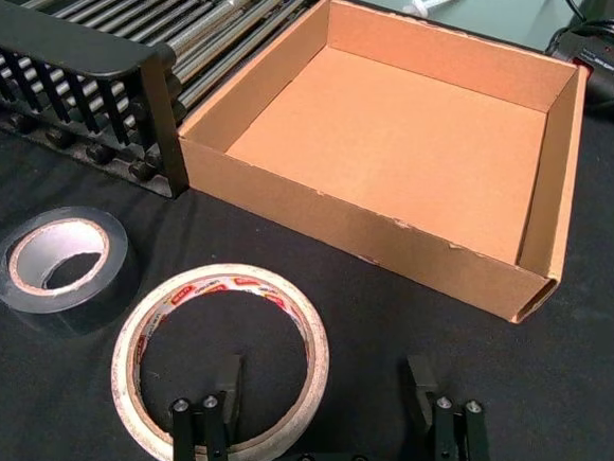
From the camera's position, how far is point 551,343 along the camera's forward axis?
7.76 inches

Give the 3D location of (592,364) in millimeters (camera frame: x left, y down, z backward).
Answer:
(-134, 63, -192)

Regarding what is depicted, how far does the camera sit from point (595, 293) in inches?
8.53

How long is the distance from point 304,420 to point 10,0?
0.369 metres

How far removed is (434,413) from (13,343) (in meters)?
0.184

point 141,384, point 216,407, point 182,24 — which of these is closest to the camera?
point 216,407

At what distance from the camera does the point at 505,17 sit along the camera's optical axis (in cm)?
38.8

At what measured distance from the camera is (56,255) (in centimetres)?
20.6

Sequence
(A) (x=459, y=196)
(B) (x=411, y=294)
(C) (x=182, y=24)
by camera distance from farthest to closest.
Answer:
(C) (x=182, y=24), (A) (x=459, y=196), (B) (x=411, y=294)

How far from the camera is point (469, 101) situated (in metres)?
0.322

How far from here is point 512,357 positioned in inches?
7.55

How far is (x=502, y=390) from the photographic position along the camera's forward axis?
18.2 centimetres

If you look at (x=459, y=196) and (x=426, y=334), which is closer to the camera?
(x=426, y=334)

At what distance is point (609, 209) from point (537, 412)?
151 mm

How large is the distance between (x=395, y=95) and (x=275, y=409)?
0.805ft

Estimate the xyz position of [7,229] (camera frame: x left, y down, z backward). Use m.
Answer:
(0.163, -0.001, -0.226)

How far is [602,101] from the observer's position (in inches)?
11.93

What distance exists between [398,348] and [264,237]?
0.092 metres

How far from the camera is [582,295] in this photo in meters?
0.215

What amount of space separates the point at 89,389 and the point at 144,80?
13.6 centimetres

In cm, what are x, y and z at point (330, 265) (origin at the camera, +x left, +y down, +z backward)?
(-1.3, 1.9, -22.1)

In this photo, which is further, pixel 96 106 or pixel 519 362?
pixel 96 106
